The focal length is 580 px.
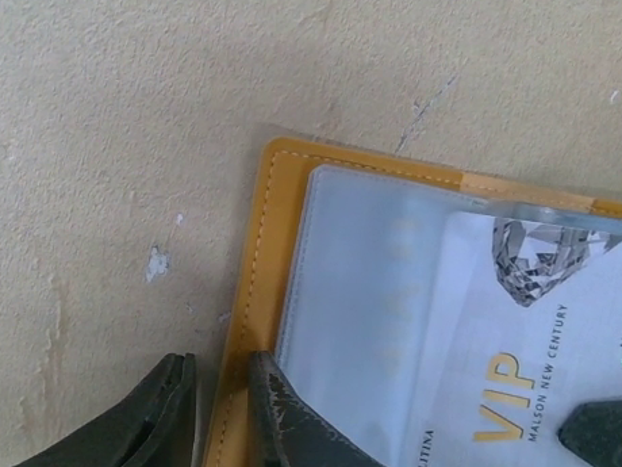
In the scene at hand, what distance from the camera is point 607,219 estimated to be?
170 mm

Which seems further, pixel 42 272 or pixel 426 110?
pixel 426 110

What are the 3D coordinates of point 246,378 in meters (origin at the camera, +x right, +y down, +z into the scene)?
(-0.017, 0.038, 0.151)

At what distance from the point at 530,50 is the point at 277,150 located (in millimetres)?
77

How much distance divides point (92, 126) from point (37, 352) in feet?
0.18

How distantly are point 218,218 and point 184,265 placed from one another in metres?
0.01

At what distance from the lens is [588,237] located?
6.10 inches

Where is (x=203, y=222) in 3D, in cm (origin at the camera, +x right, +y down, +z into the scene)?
(-2.7, -0.3, 14.3)

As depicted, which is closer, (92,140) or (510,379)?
(92,140)

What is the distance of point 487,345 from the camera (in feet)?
0.52

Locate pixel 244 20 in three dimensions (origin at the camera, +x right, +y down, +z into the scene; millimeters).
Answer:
(-16, -50, 139)

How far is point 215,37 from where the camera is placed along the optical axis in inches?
5.39

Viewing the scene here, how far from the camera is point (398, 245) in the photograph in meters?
0.15

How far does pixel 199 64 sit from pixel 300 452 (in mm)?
93

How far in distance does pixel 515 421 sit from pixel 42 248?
5.15 inches

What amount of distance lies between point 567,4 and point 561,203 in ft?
0.18

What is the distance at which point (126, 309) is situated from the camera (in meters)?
0.14

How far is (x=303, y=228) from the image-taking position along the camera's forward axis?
5.78 inches

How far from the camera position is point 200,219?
0.14 m

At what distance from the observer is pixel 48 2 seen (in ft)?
0.40

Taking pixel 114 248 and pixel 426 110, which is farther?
pixel 426 110
